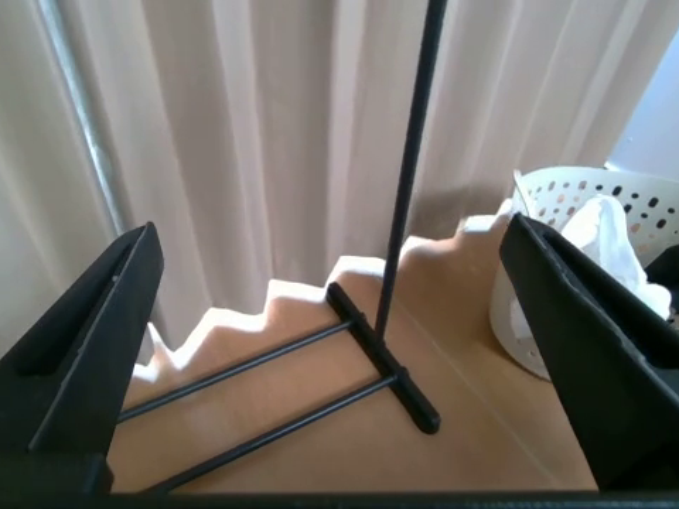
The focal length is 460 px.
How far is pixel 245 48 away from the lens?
0.73 m

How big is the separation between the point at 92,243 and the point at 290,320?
0.51 meters

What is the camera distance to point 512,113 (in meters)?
1.14

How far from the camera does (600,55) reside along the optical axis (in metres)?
1.16

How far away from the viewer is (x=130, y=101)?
2.108ft

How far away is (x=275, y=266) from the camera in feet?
3.63

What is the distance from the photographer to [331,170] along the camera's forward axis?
91.7 cm

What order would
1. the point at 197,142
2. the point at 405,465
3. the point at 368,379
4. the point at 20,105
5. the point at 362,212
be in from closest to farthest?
the point at 20,105 → the point at 197,142 → the point at 405,465 → the point at 368,379 → the point at 362,212

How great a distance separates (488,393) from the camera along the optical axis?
0.99 m

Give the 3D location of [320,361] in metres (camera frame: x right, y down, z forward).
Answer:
(-0.045, 0.236, 1.022)

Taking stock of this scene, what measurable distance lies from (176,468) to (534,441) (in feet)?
2.24

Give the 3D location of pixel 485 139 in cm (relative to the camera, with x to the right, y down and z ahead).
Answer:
(35.1, -28.0, 115.0)

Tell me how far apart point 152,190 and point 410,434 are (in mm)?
664

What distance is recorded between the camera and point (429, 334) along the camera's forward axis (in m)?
1.10

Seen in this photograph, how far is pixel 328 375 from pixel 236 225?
1.250 feet

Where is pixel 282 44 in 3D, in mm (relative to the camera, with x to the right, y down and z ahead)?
(-95, -343, 745)

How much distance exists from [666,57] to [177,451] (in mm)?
1517

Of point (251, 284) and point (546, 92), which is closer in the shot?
point (251, 284)

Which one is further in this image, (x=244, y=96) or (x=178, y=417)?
(x=178, y=417)

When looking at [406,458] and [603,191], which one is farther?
[603,191]

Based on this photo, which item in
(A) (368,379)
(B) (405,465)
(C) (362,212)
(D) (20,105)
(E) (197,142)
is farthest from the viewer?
(C) (362,212)

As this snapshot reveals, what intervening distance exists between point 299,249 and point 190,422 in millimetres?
436

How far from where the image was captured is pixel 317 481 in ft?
2.72
